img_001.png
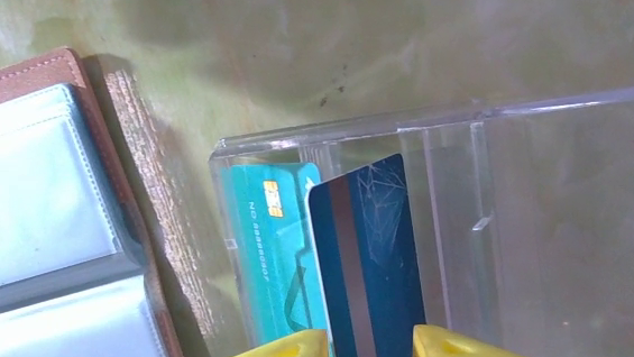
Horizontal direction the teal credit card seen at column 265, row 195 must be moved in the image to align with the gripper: right.
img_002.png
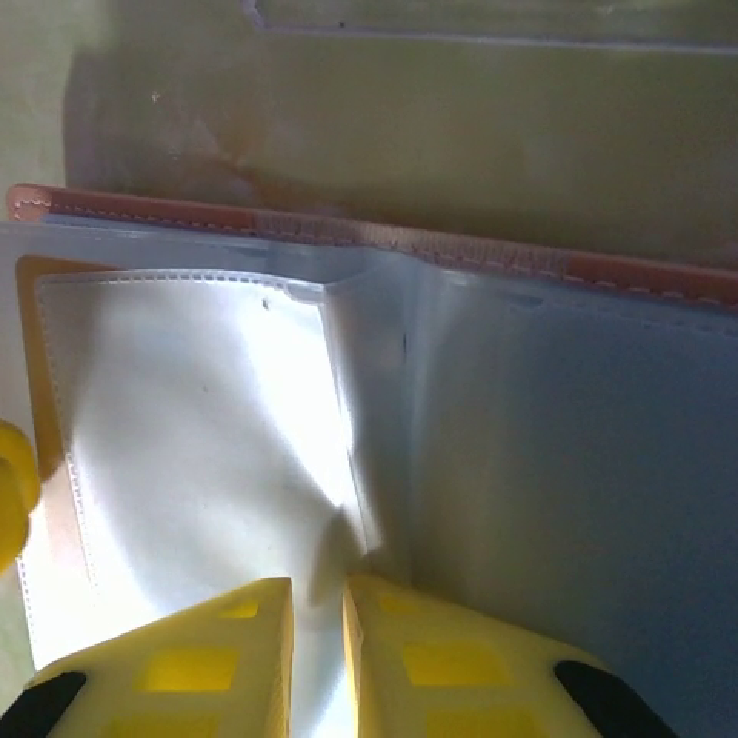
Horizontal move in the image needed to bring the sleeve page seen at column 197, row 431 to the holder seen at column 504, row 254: right.
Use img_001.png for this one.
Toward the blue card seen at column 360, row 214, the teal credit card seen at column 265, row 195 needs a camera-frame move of 29 mm to the right, 5 mm down and 14 mm back.
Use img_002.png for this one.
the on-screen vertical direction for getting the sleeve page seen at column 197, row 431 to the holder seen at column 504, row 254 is up
